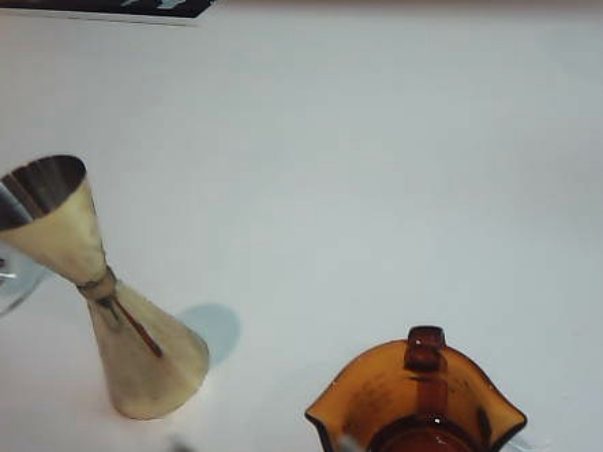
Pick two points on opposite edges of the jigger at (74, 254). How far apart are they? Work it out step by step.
Actual size: about 13.0 cm
Opposite edges: (12, 171), (184, 399)
Size in the image = sqrt((184 - 12)^2 + (399 - 171)^2) = 286 px
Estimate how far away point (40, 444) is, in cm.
30.0
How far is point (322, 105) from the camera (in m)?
0.466
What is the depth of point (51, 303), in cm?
37.2
